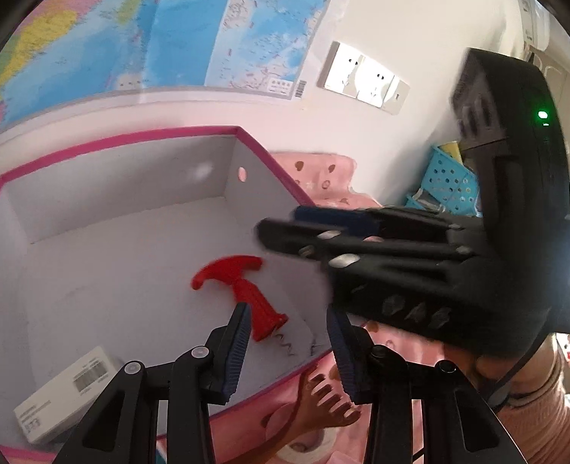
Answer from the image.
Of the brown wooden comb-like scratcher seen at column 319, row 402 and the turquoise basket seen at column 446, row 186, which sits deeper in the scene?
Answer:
the turquoise basket
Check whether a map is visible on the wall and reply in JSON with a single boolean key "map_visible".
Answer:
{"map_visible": true}
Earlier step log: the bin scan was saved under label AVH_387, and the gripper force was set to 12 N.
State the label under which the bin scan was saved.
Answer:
The bin scan was saved under the label AVH_387.
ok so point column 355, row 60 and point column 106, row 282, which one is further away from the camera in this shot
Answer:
point column 355, row 60
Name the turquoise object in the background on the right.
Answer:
A basket
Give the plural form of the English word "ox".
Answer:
Oxen
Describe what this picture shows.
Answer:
A black robotic gripper reaches in beside an open white bin with a pink rim that holds a red object and a white box with a barcode, with a wall, a map and white sockets or switches behind it.
